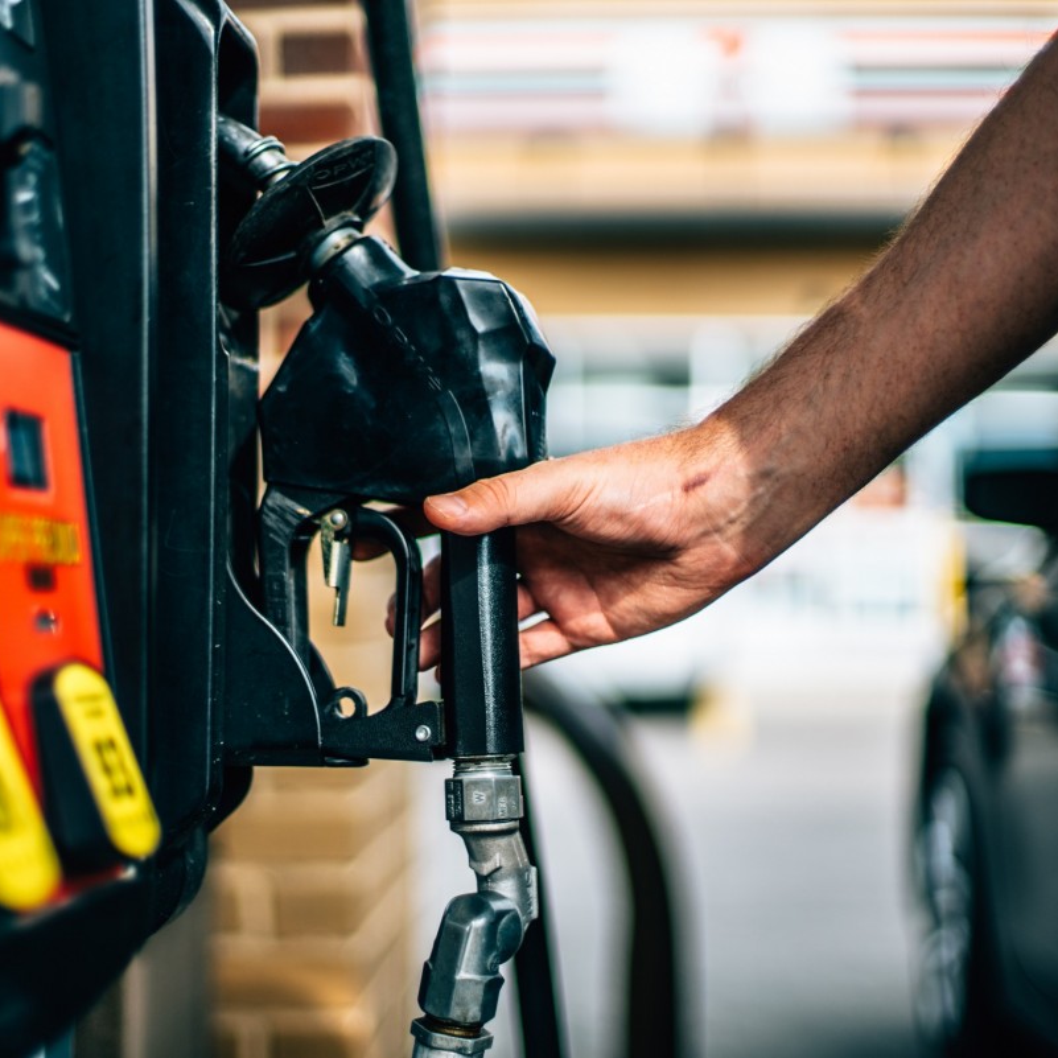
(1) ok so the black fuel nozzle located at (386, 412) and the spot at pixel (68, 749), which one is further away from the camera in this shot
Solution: black fuel nozzle located at (386, 412)
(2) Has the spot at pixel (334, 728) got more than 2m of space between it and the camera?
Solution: no
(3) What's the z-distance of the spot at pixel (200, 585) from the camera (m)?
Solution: 0.984
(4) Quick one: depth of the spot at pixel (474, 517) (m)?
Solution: 1.011
